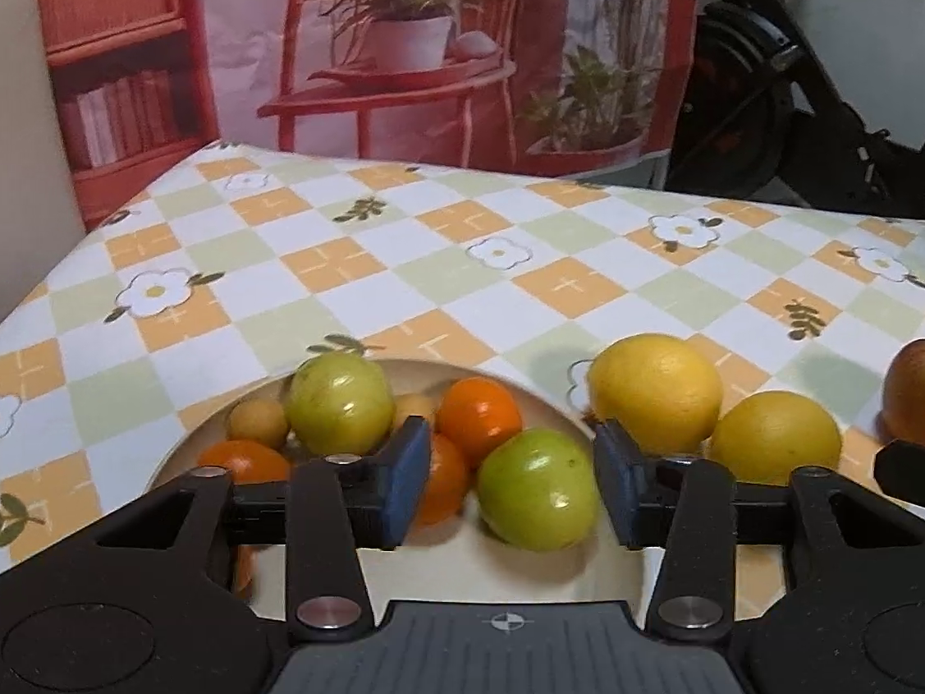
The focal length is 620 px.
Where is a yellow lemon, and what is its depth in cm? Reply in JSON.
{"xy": [655, 385], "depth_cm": 26.1}
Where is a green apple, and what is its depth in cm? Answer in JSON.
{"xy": [537, 489], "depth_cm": 21.4}
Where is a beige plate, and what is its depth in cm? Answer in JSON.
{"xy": [455, 559], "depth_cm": 22.6}
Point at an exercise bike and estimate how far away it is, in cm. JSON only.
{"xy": [742, 133], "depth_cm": 137.2}
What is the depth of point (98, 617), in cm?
5.1
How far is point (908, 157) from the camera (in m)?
1.053
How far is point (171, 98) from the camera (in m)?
0.688
